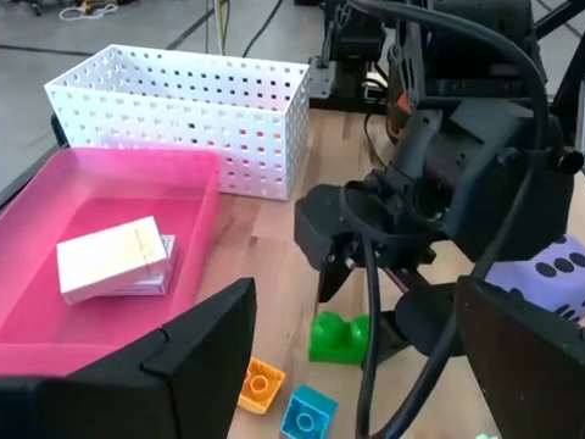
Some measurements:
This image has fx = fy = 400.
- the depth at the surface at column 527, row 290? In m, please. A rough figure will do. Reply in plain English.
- The estimated depth of the surface at column 527, row 290 from the camera is 0.31 m.
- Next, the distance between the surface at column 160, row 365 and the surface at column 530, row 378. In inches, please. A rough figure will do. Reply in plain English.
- A string stretched from the surface at column 160, row 365 to the surface at column 530, row 378 would measure 3 in.
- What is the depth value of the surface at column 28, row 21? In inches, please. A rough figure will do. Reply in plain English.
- The distance between the lens and the surface at column 28, row 21 is 151 in.
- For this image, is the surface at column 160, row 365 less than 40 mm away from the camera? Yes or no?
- no
